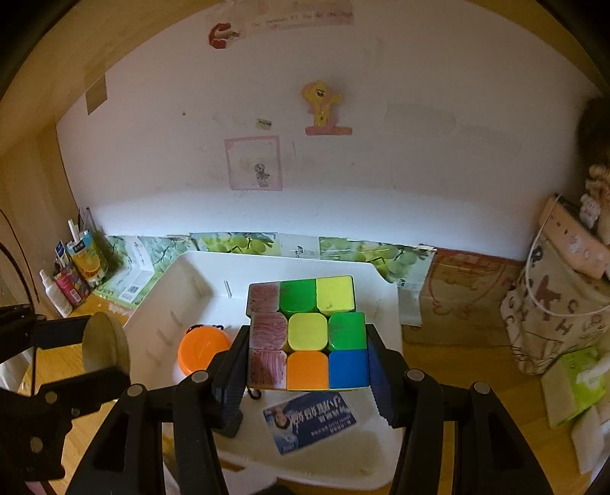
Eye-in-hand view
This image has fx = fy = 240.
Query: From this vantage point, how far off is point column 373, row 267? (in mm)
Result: Roughly 287 millimeters.
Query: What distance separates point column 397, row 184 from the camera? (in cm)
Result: 24.4 centimeters, roughly.
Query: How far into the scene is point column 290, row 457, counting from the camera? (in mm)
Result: That's 184 millimeters.
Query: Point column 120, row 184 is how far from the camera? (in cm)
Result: It's 31.3 centimeters away.
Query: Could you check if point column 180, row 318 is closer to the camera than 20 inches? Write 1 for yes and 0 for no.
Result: 1
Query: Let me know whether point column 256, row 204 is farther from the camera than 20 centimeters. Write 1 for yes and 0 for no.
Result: 1
